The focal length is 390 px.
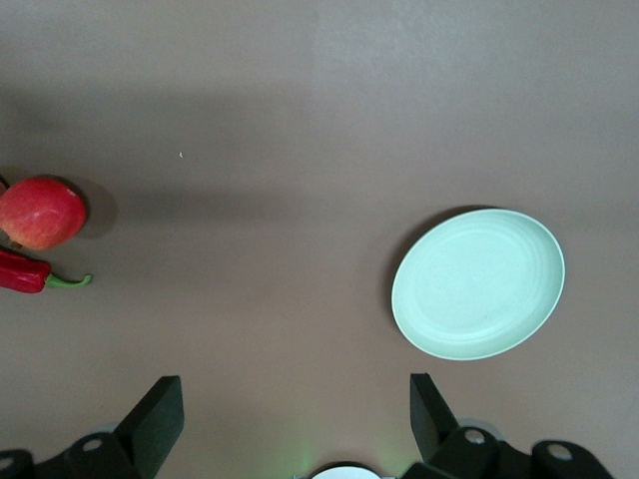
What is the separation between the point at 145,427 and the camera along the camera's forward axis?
0.118 meters

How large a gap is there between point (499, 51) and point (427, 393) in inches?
16.04

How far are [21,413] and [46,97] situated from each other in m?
0.488

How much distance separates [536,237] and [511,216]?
0.153ft

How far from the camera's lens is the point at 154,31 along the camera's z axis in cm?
39.1

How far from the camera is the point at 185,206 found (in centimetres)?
46.7

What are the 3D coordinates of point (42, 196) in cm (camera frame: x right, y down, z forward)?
(-29.4, -4.7, 40.3)

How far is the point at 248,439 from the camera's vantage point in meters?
0.631

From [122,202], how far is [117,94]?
0.405 feet

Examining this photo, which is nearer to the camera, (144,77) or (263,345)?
(144,77)

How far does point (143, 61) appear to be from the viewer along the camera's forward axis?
1.319 ft

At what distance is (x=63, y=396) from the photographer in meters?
0.581

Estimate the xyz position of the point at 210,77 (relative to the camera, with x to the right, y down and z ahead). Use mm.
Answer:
(-119, -175, 410)

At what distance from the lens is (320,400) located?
601mm

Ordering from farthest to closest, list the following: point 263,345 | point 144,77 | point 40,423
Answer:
point 40,423 > point 263,345 > point 144,77

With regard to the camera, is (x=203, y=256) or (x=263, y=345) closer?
(x=203, y=256)

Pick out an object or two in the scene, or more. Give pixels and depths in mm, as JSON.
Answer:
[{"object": "red fruit", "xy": [40, 212], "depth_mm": 400}, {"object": "chili", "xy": [25, 272], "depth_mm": 465}]

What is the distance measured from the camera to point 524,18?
1.299 ft
